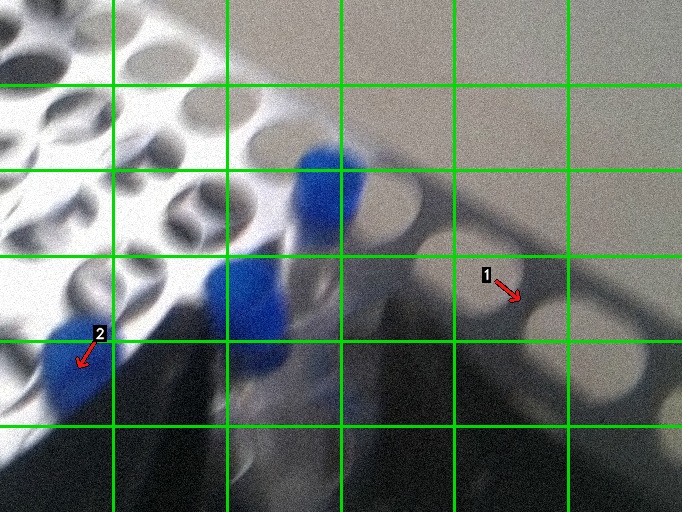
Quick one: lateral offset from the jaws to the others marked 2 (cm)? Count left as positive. 3.0
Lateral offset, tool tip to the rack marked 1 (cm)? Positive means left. -4.4
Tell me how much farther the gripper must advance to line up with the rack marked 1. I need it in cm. 2.5
